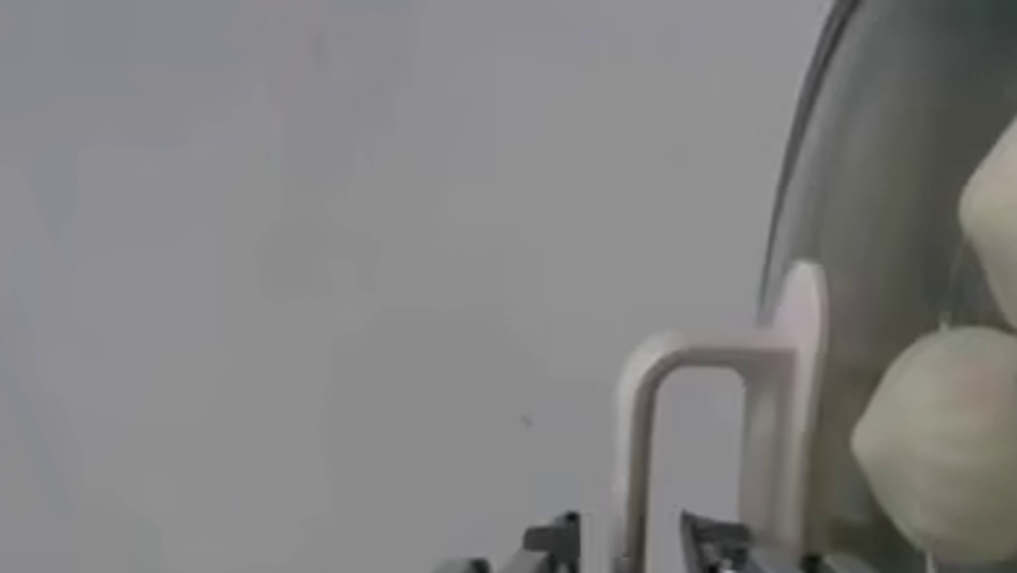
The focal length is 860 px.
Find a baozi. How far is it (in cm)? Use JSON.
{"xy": [955, 422], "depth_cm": 26.1}
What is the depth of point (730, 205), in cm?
53.3
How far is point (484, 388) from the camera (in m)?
0.549
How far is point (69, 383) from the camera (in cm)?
55.8
